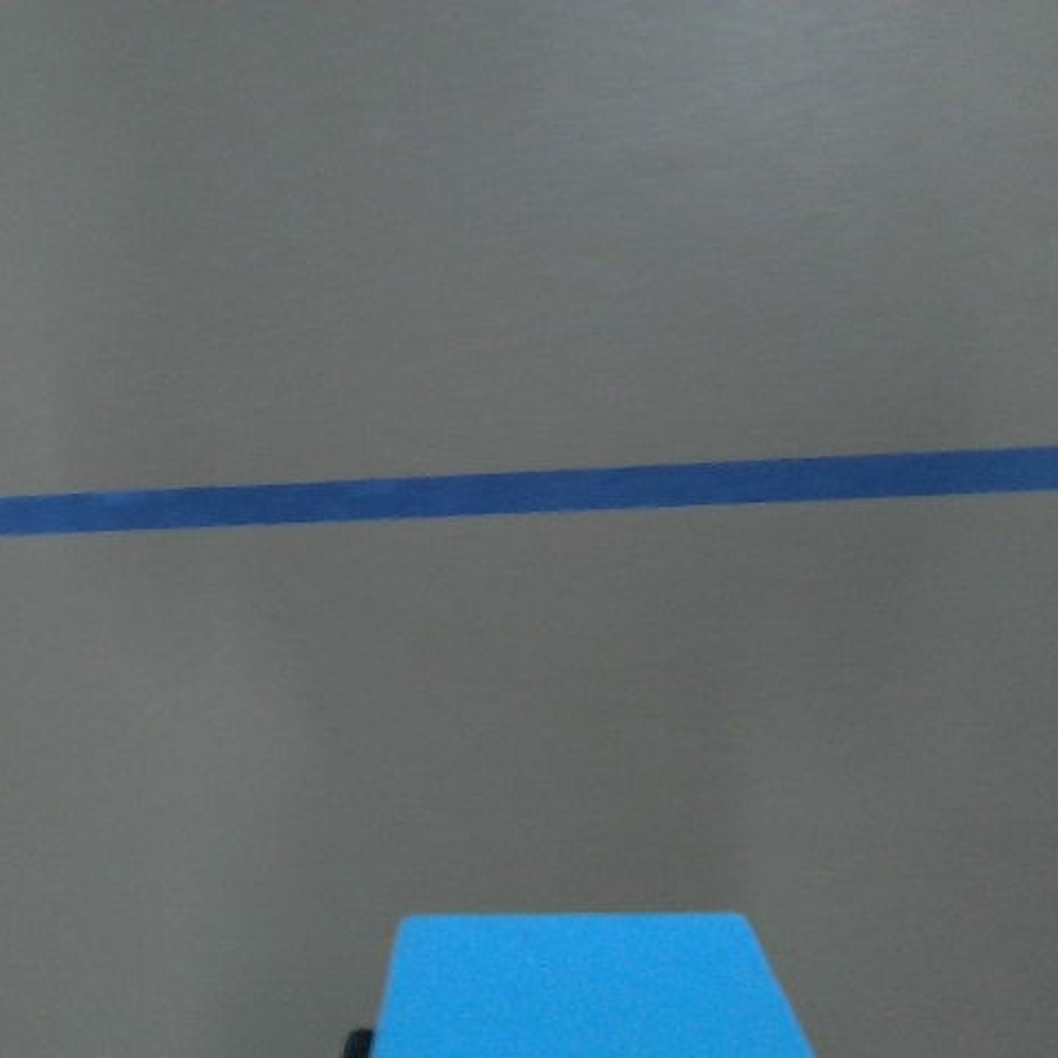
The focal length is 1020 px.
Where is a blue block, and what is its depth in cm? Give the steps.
Position in the image: (486, 986)
Opposite edges: (389, 986), (779, 986)
Span in the image = 779 - 389 = 390 px
Physical span ≈ 5.0 cm
Distance from the camera = focal length * physical span / span in the image = 1020 * 5.0 / 390 = 13.1 cm
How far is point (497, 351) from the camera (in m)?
0.244
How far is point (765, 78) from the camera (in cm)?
23.6
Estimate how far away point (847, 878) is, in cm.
23.4
